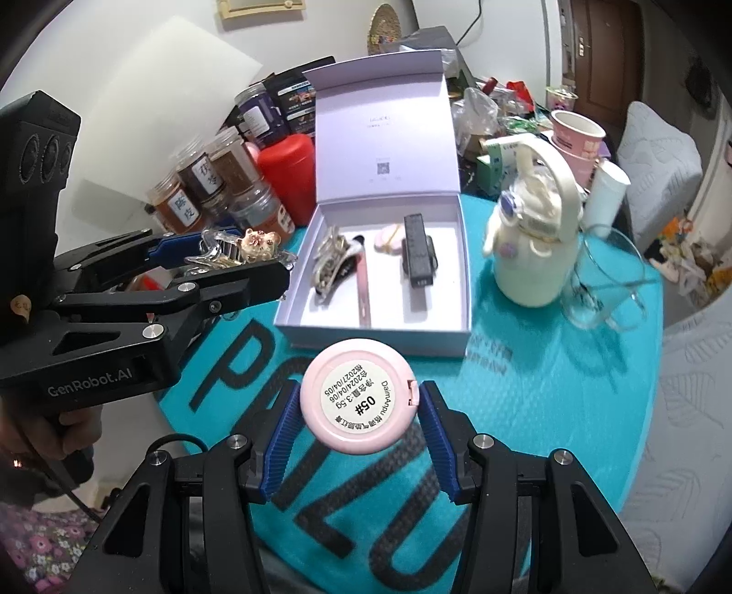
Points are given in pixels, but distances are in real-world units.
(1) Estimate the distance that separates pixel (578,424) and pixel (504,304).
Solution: 17.5 cm
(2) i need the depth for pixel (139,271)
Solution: 12.2 cm
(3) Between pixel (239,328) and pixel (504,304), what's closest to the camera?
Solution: Pixel (504,304)
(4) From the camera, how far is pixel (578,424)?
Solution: 22.2 cm
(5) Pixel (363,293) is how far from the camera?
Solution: 36.4 cm
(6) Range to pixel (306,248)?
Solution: 39.2 cm
